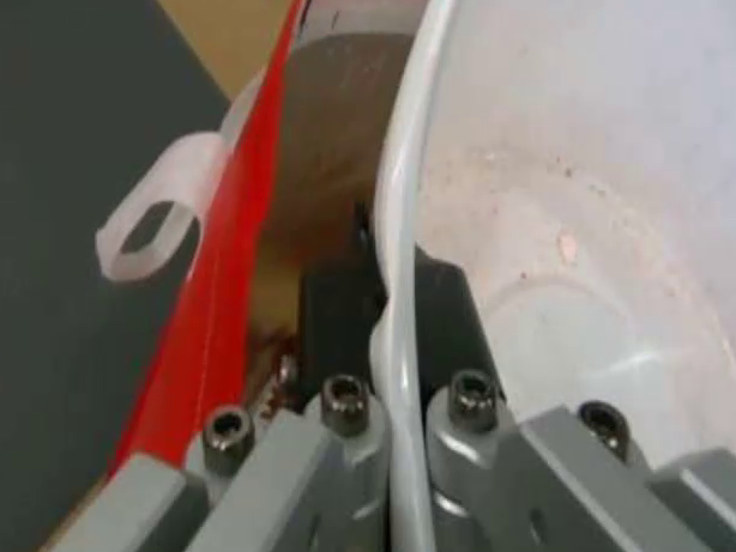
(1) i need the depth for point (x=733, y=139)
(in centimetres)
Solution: approx. 20.5 centimeters
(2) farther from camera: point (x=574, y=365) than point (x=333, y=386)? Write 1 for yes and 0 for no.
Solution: 1
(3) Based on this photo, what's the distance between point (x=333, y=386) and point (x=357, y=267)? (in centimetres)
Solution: approx. 3.1 centimeters
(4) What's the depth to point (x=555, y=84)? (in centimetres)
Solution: approx. 20.3 centimeters
